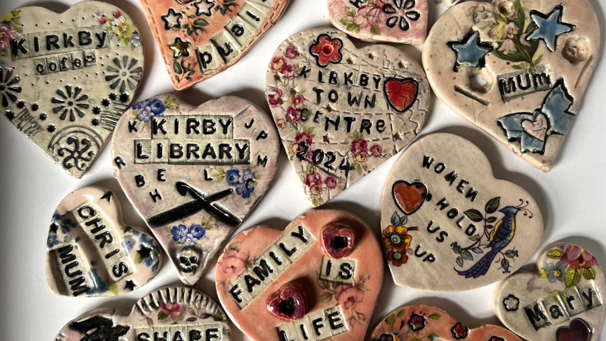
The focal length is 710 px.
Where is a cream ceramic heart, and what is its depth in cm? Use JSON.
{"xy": [195, 171], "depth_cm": 35.0}
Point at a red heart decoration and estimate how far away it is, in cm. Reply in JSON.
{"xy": [288, 302], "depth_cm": 34.3}
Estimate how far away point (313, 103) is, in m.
0.355
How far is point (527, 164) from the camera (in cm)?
36.8
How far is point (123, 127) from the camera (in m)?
0.351
